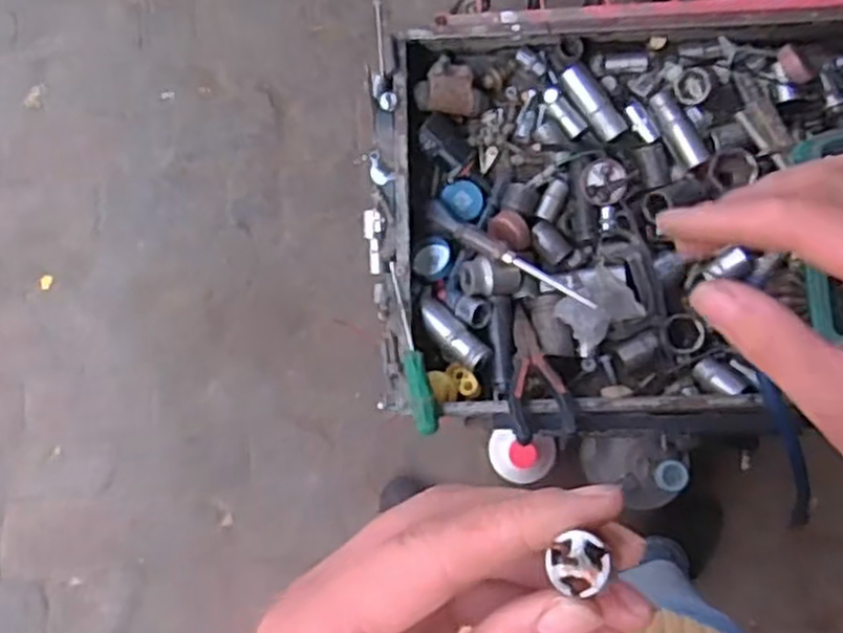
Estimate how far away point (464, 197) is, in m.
0.726
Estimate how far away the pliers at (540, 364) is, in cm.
69.0
